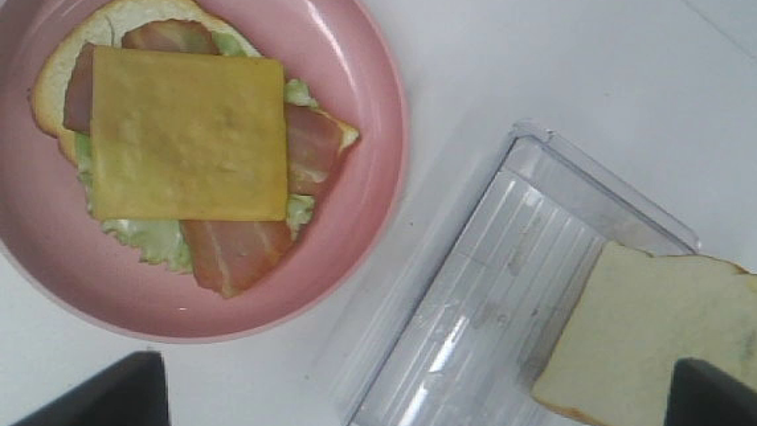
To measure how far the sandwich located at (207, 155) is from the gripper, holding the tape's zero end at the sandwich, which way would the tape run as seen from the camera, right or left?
right
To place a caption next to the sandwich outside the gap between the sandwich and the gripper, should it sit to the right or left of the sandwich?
left
